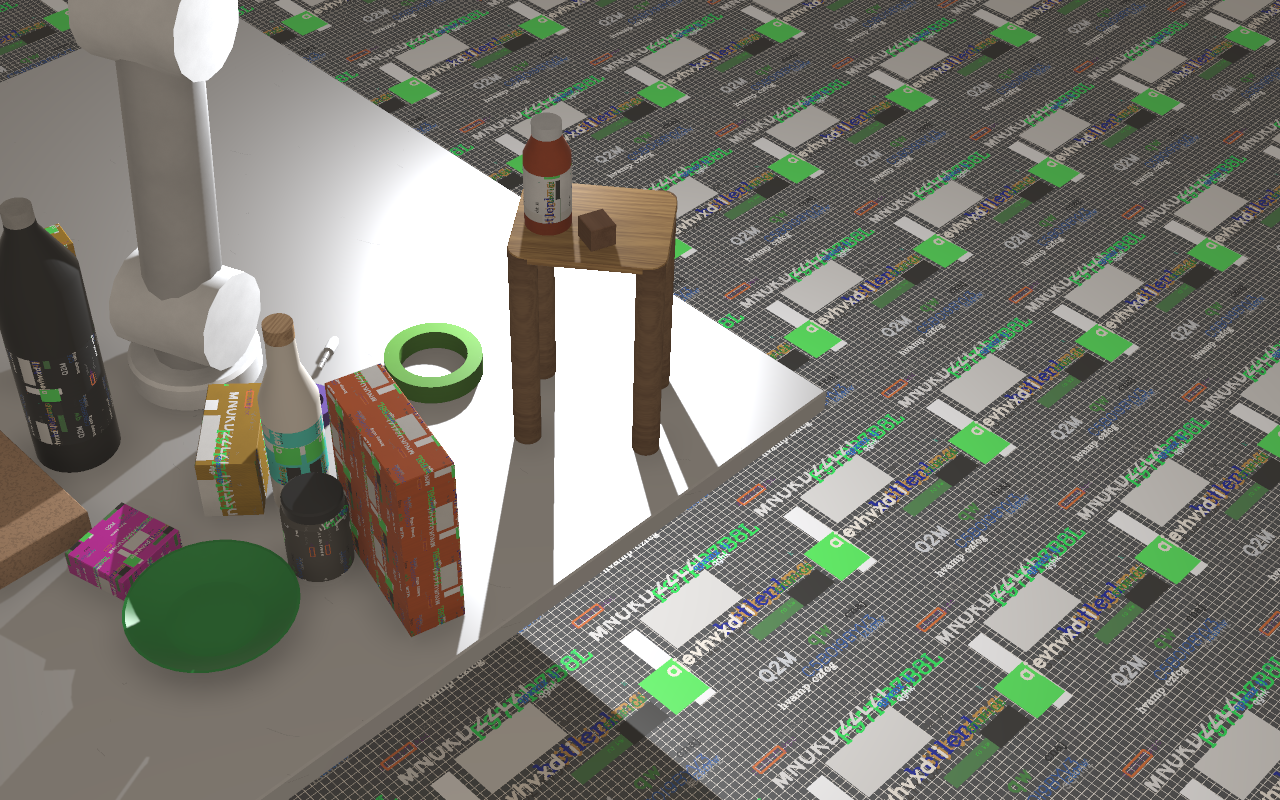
farther from camera: pixel 645,305 than pixel 482,686? Reply YES or NO.
Answer:
NO.
farther from camera: pixel 493,130 than pixel 423,599? Reply YES or NO.
Answer:
YES.
farther from camera: pixel 330,350 than the block at 597,230? Reply YES or NO.
Answer:
YES.
Is the bottle at 289,408 less than 10 ft from the camera? Reply YES or NO.
Answer:
YES.
Please tell me the depth of pixel 315,390 as seen from the camera. I need it in feet. Answer in a sentence.
Answer:
Relative to the camera, pixel 315,390 sits at a depth of 5.8 ft.
Does pixel 590,250 lie beyond 10 ft of the camera? Reply YES or NO.
Answer:
NO.
I'm wondering how far the block at 597,230 is from the bottle at 289,408. I need it in feet. Answer in a sentence.
Answer:
In the real scene, the bottle at 289,408 and the block at 597,230 are separated by 1.1 ft, point to point.
How much distance lies between pixel 482,686 and pixel 493,130, point to point? I need it in feet. Answer in a sentence.
Answer:
From pixel 482,686 to pixel 493,130 it is 4.5 ft.
